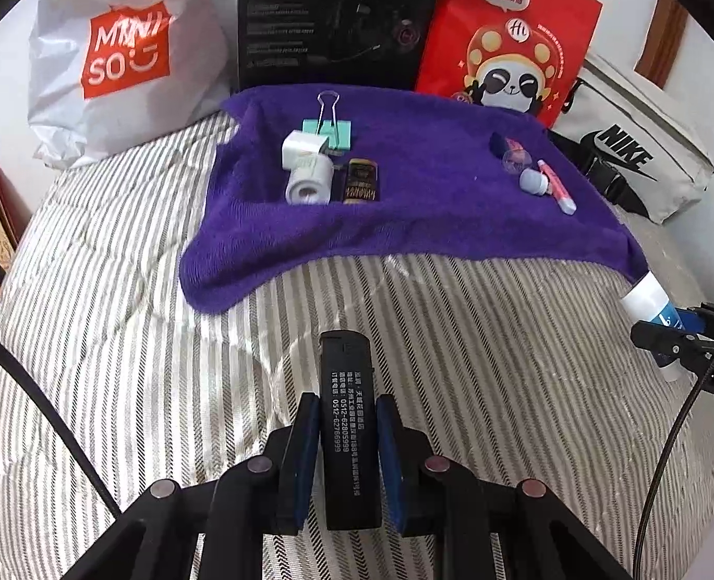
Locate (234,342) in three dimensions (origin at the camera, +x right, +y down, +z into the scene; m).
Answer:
(-0.063, 0.026, 0.154)

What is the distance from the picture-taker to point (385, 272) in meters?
0.193

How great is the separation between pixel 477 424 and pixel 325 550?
0.095m

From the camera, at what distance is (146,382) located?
13.2cm

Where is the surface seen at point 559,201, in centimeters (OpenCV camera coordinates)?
(20.6, -9.5, 27.2)

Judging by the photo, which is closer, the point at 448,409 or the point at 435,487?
the point at 435,487

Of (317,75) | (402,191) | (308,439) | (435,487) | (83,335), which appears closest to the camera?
(435,487)

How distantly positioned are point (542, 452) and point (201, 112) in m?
0.418

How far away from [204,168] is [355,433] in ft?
0.797

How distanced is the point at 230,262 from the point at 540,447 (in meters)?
0.193

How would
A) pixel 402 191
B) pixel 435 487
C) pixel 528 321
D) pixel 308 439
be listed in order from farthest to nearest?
1. pixel 402 191
2. pixel 528 321
3. pixel 308 439
4. pixel 435 487

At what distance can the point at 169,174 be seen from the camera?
231mm

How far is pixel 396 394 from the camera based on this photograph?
149 millimetres

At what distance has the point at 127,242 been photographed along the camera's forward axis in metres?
0.184

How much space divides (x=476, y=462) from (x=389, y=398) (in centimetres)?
6.6

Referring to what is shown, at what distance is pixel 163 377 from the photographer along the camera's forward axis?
0.135 m

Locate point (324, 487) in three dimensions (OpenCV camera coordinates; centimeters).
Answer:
(-1.1, 7.1, 10.0)

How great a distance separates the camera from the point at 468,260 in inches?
8.20

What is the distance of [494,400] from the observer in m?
0.153

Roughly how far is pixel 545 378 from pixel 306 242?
161mm

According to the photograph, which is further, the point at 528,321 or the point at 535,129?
the point at 535,129

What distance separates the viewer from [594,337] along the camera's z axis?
0.190m

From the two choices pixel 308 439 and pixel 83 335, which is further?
pixel 83 335
